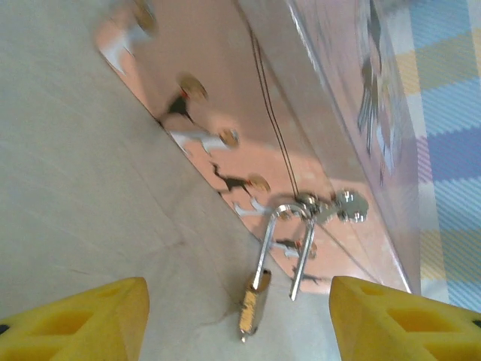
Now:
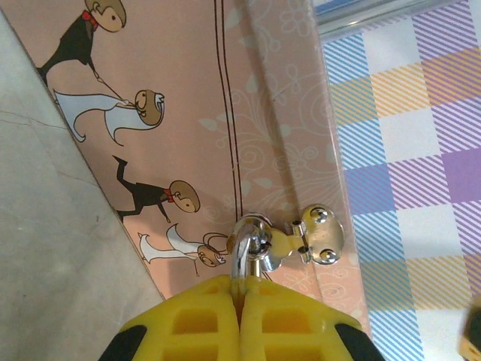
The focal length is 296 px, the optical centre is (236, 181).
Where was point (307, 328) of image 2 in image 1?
on the gripper
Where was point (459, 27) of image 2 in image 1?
out of view
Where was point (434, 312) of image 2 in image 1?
out of view
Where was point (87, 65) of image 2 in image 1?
moved
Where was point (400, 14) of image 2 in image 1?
out of view
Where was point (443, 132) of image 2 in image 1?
out of view
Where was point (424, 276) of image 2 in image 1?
out of view
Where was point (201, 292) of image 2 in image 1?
on the gripper
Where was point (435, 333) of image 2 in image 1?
out of view
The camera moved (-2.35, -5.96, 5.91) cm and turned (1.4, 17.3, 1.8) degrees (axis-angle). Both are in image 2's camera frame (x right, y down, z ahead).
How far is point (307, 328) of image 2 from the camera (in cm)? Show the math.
In image 1: it moves with the camera, so can't triangulate
Estimated depth ≈ 6.7 cm
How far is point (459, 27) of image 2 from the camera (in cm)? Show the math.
In image 1: out of view, so can't triangulate
Estimated depth ≈ 52.3 cm
